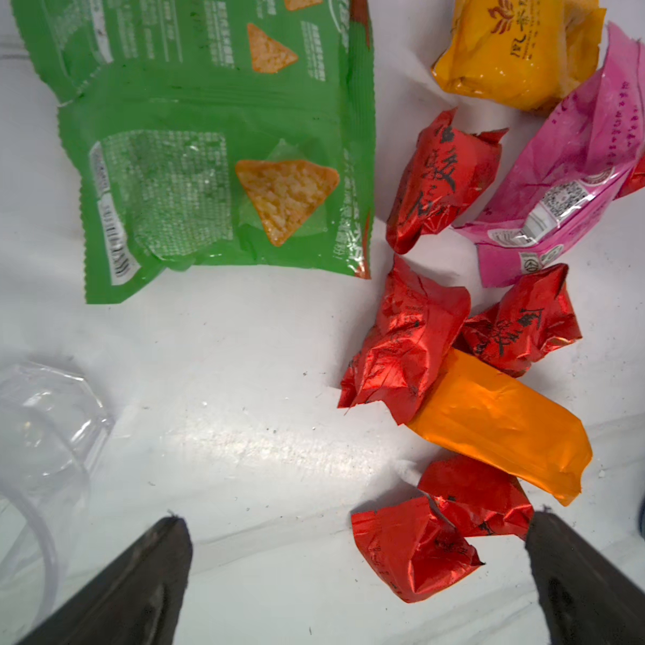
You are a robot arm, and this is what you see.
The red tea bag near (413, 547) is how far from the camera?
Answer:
The depth is 21.8 cm.
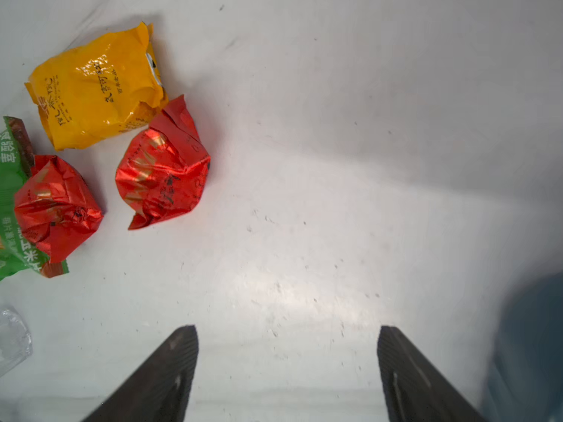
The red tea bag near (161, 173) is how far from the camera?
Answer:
The depth is 15.8 cm.
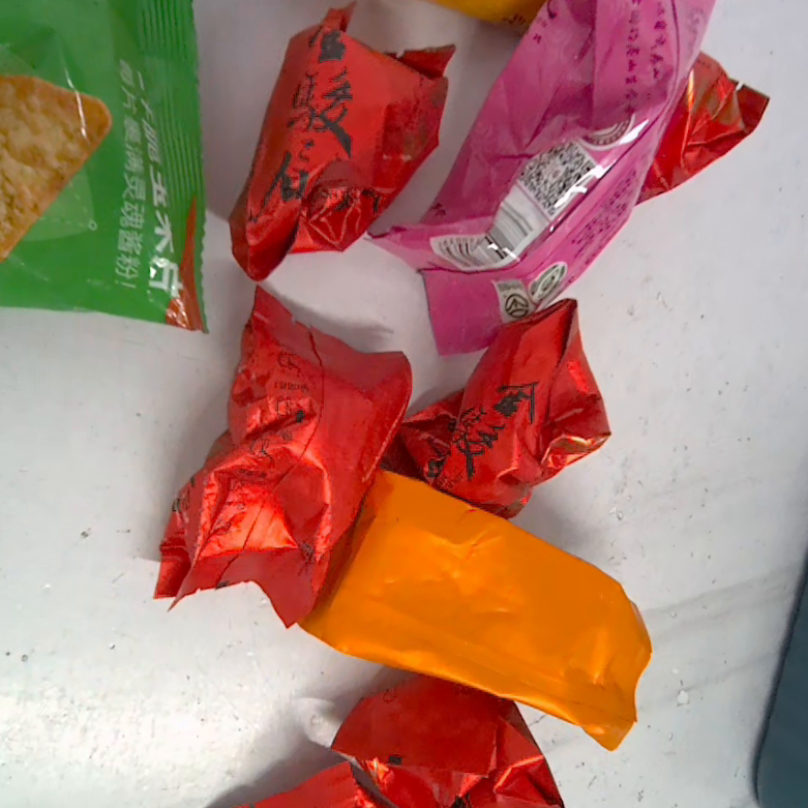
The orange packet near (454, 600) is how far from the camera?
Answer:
The depth is 21.3 cm.
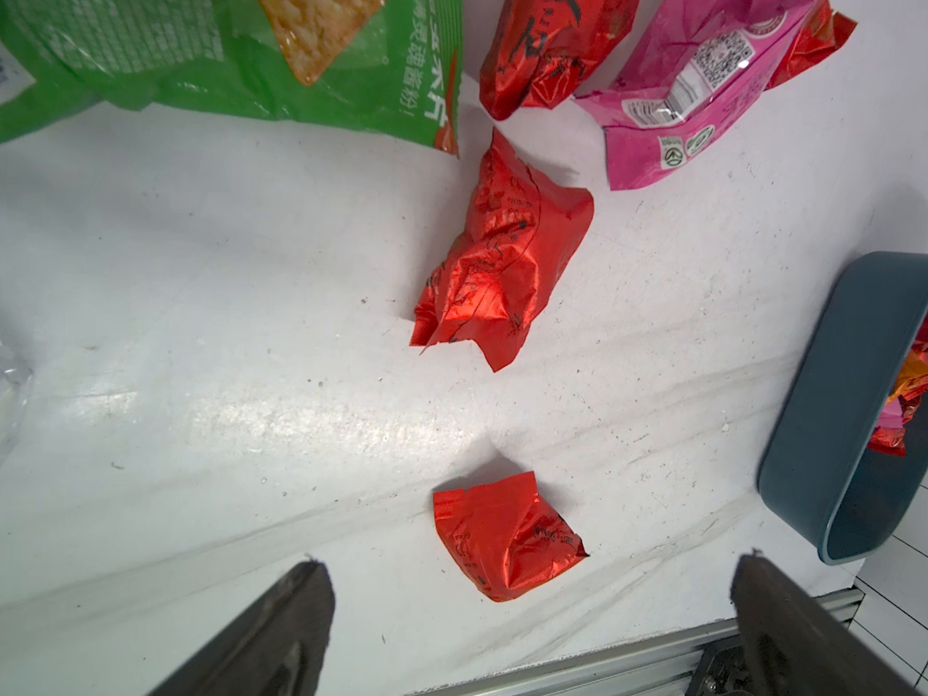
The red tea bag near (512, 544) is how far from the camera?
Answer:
The depth is 21.9 cm.
